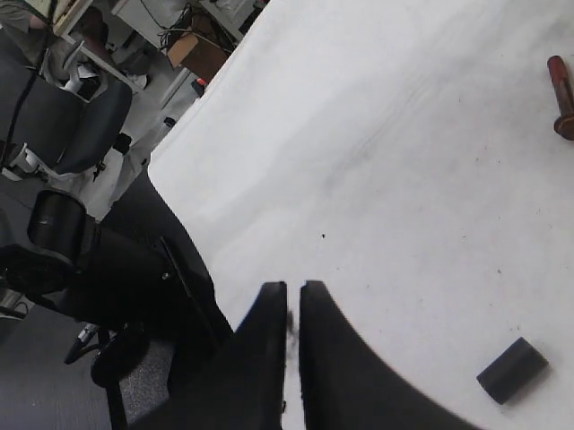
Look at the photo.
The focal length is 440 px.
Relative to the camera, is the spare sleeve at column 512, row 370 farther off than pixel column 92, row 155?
no
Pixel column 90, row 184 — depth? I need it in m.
3.101 metres
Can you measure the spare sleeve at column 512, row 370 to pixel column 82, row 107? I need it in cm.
282.3 centimetres
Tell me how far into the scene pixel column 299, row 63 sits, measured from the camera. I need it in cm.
55.1 centimetres
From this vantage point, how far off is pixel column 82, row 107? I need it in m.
2.630 metres
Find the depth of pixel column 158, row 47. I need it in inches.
106.4 inches
